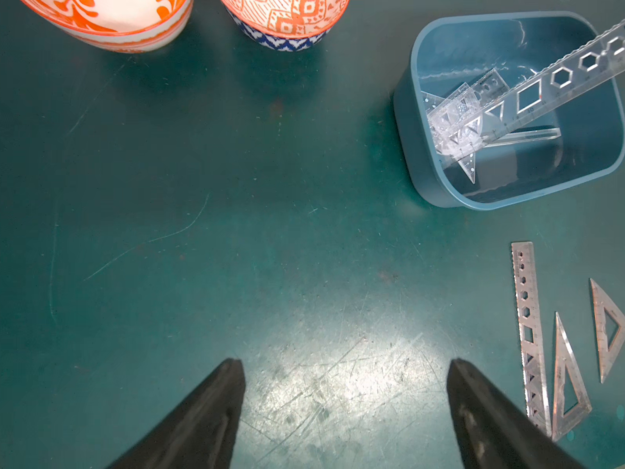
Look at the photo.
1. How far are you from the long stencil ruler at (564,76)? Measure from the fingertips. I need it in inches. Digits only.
10.3
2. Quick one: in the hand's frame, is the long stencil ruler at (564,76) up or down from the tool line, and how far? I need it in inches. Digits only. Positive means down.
-3.7
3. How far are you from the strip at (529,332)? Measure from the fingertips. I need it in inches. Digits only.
12.0
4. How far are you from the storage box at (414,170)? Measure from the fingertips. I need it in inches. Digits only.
8.3
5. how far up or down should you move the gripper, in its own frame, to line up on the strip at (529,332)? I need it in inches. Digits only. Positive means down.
6.0
